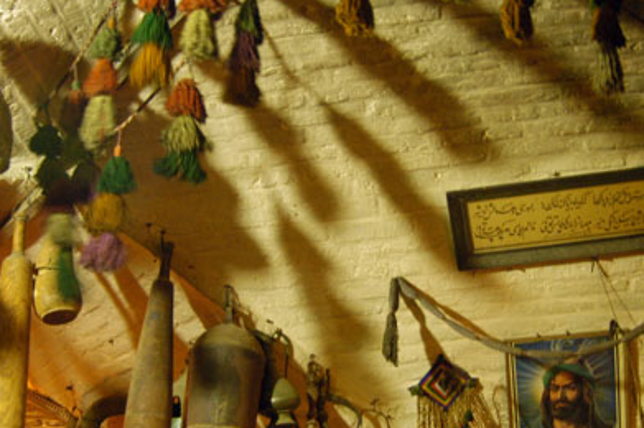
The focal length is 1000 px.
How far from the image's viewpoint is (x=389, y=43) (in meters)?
4.14

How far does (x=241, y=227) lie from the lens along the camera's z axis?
431 cm

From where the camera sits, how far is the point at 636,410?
4.39m

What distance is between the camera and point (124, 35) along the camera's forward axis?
4016mm

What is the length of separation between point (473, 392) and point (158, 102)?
73.8 inches

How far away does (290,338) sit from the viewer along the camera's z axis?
4.39 metres

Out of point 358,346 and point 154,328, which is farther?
point 358,346

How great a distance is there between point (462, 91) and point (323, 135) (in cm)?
61

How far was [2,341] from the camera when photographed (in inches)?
126

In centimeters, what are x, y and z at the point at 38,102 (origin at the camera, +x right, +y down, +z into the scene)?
(-112, -44, 396)

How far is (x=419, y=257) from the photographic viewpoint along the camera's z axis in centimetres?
432

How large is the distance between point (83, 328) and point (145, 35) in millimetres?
1605

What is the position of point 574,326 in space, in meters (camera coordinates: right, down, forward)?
(1.10, 0.49, 4.34)

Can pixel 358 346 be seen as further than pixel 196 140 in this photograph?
Yes

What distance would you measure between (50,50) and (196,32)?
87 cm

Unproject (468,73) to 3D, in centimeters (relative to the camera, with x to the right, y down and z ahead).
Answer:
(61, -58, 415)

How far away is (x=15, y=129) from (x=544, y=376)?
2.48 m

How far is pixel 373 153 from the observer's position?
4242 mm

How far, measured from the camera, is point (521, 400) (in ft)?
14.5

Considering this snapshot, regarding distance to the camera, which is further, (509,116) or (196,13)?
(509,116)

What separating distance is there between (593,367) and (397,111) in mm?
1436
